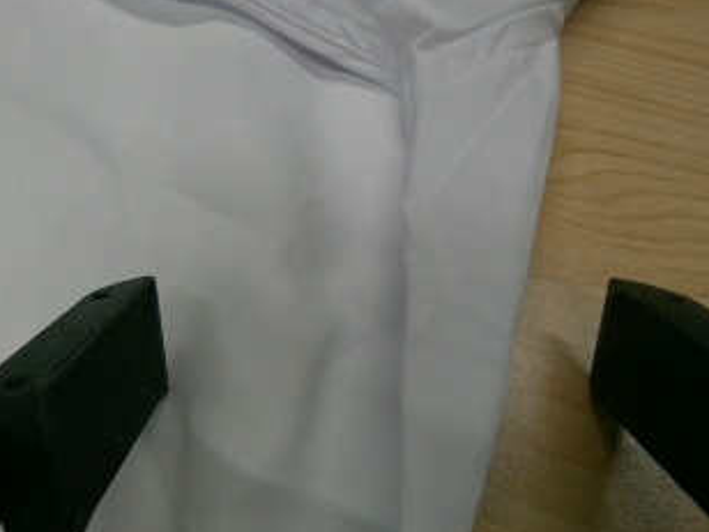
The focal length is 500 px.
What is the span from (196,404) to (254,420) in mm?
12

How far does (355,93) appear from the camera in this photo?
0.133 meters

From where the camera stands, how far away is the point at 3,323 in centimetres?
10.1

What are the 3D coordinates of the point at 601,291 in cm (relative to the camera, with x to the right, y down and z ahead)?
(5.4, 0.6, 11.1)

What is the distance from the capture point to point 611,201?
0.402 ft

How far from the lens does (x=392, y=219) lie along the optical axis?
11.5cm

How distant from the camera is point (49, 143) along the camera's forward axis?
0.123 m

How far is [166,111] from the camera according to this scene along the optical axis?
0.418 ft

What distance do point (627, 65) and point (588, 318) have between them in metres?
0.083

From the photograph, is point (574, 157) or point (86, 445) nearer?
point (86, 445)

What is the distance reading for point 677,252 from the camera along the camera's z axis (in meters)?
0.117

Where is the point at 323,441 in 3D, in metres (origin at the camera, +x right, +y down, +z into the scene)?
(-0.006, 0.033, 0.093)

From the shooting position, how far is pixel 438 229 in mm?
99

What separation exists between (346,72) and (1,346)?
10.4 centimetres

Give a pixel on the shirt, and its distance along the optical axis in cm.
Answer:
[192, 222], 11.3 cm

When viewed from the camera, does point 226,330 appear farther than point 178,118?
No

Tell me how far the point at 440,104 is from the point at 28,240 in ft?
0.324

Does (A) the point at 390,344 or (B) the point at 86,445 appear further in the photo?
(A) the point at 390,344
